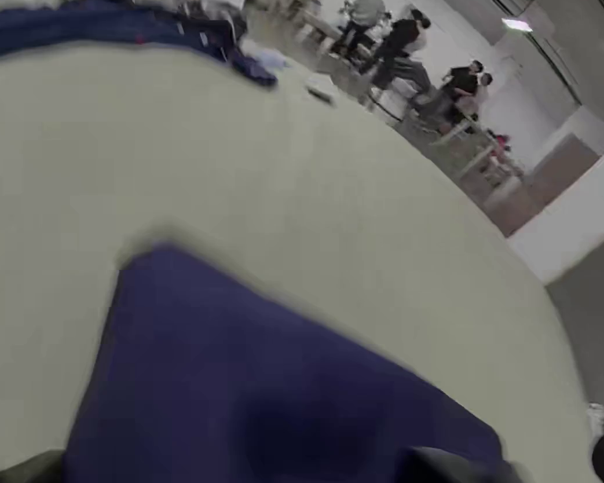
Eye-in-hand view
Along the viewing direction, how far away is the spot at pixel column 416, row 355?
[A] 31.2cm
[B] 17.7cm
A
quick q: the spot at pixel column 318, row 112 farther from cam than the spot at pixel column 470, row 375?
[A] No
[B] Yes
B
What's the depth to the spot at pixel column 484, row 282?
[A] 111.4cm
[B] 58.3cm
B
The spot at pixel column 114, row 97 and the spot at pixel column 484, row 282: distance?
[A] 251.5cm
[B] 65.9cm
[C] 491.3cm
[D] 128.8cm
B
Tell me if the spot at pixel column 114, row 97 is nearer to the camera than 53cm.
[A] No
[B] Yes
B
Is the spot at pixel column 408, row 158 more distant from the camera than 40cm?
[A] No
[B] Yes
B
